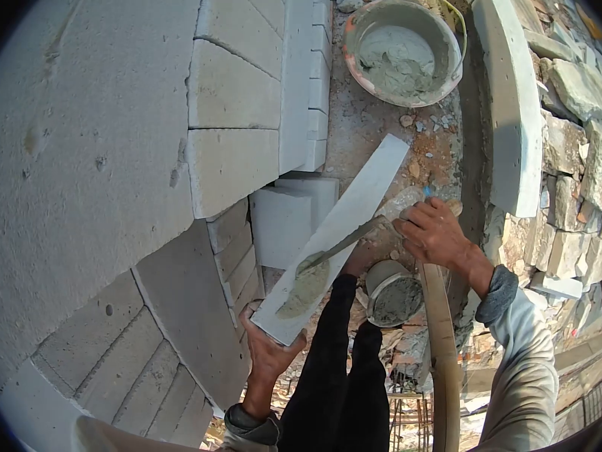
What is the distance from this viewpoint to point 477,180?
53.7 centimetres

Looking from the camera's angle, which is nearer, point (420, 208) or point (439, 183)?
point (420, 208)

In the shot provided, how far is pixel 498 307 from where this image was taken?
0.226 meters

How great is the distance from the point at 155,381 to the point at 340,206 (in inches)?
18.10

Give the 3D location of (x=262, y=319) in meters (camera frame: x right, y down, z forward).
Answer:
(-0.060, 0.142, 0.332)

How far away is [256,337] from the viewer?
333mm

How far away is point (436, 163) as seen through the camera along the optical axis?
680 millimetres

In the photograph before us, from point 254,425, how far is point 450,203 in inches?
19.14

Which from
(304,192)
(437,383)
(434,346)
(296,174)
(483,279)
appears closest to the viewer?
(483,279)

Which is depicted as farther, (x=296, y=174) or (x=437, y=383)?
(x=296, y=174)

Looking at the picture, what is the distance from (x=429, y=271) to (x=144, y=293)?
629 millimetres

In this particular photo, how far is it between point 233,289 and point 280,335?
0.815ft

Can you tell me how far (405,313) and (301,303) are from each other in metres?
0.622

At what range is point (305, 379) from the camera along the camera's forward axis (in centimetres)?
53.3

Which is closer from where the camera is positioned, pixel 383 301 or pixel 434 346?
pixel 434 346

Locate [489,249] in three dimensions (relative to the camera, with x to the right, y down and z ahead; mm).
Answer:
(549, 64, 509)

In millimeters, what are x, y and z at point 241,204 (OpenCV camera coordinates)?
(-149, -54, 572)

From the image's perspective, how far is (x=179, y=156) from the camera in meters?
0.144

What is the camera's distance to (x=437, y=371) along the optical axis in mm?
357

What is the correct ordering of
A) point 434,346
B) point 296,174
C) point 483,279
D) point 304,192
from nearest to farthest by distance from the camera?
1. point 483,279
2. point 434,346
3. point 304,192
4. point 296,174

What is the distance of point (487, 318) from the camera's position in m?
0.242

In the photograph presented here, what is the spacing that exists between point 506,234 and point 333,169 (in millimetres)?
794

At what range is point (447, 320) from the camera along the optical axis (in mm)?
435
